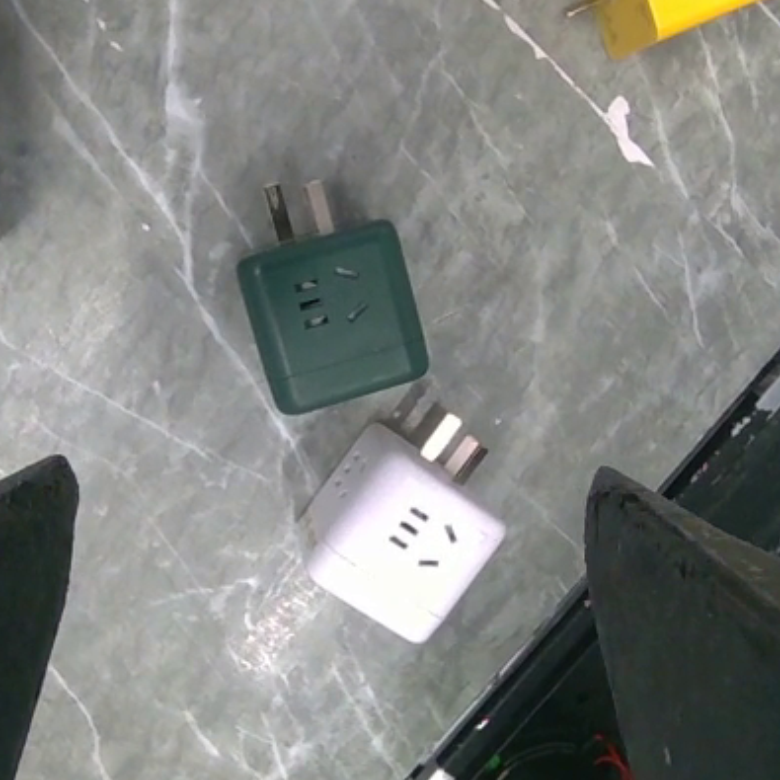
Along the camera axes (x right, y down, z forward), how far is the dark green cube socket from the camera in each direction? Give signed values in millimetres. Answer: [-14, -31, 288]
